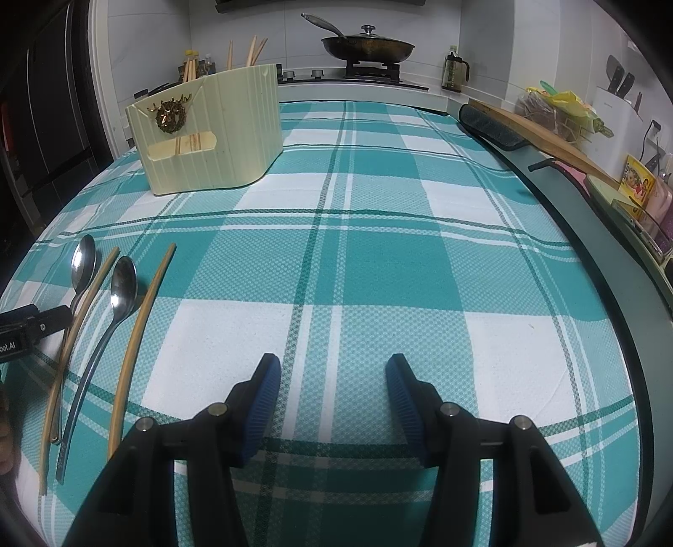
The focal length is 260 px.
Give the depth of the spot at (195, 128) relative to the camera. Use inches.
Roughly 7.3 inches from the viewpoint.
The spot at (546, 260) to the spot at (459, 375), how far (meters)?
About 0.157 meters.
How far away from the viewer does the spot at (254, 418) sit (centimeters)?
7.9 centimeters.
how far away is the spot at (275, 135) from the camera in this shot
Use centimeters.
Somewhere near 26.8 centimeters.
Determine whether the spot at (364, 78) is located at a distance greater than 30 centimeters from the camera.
Yes.
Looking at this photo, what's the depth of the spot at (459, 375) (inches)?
Its depth is about 4.6 inches.
